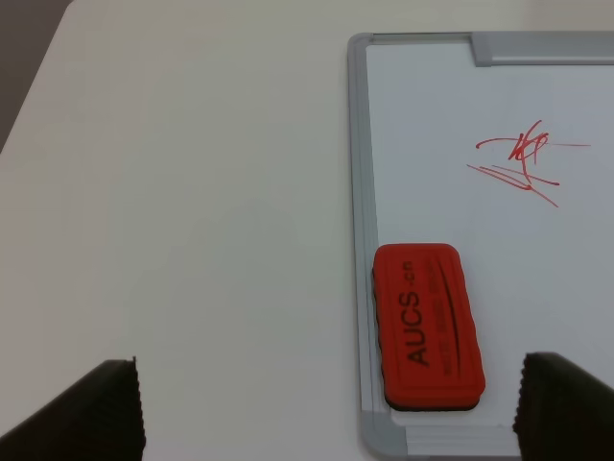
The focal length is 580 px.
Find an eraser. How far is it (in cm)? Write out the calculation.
Pixel: (424, 327)
Endpoints: (378, 332), (473, 322)
Apparent size = √((473 − 378)² + (332 − 322)²) = 96 px
Real size ≈ 5.5 cm
Depth = focal length × real size / apparent size = 580 × 5.5 / 96 = 33.2 cm
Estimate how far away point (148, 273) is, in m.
0.38
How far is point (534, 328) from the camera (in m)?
0.35
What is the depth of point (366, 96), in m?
0.49
